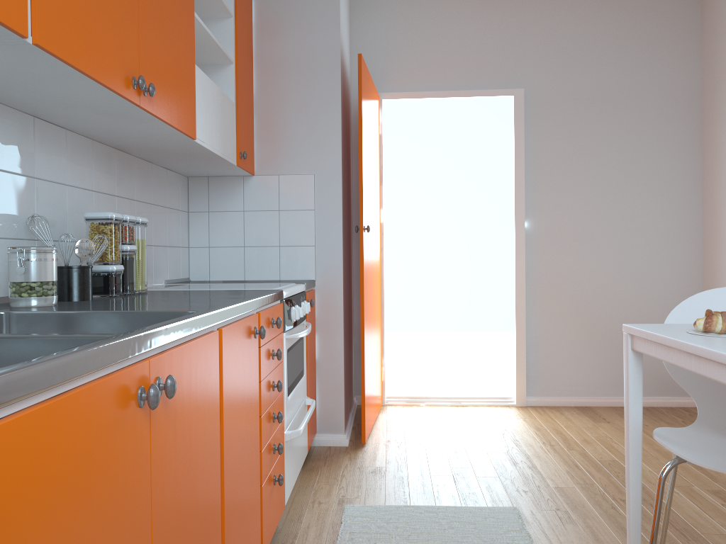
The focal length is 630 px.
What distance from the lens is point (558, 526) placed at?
226 cm

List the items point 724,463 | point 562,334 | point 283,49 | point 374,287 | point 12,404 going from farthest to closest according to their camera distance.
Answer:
point 562,334 → point 374,287 → point 283,49 → point 724,463 → point 12,404

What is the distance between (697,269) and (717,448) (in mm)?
2667

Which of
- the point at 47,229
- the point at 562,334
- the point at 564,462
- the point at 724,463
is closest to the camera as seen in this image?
the point at 724,463

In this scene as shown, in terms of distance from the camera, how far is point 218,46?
267cm

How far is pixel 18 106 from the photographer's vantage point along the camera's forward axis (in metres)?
1.77

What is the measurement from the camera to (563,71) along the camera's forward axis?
13.3 feet

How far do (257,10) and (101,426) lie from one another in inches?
114

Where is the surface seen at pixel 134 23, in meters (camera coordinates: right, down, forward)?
(-0.58, -0.67, 1.74)

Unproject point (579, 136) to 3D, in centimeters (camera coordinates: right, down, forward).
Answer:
(152, -83, 406)

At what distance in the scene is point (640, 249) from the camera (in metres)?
4.04

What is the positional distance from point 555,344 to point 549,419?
0.55 m

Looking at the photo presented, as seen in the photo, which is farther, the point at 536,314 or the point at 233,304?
the point at 536,314

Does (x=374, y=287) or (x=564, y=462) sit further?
(x=374, y=287)

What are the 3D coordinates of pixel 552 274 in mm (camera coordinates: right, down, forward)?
(1354, 62, 4082)

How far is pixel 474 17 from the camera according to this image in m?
4.10

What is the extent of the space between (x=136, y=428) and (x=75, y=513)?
0.20 meters

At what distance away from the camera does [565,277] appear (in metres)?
4.07

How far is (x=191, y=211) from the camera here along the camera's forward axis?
10.9 feet

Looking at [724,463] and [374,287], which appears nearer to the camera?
[724,463]

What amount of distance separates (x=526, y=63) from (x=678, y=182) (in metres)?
1.23

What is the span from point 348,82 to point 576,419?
8.05ft

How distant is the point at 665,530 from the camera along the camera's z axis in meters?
2.03
